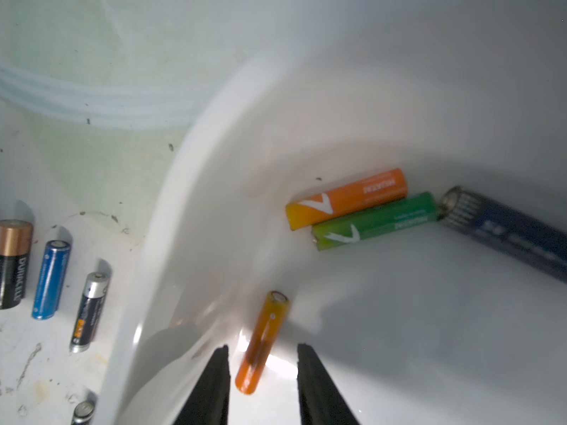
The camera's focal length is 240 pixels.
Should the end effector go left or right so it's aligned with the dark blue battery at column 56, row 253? left
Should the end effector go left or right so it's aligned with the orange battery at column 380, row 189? right
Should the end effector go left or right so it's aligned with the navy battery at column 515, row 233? right
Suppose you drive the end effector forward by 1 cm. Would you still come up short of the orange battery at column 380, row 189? yes
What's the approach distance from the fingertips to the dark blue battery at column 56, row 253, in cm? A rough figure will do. 5
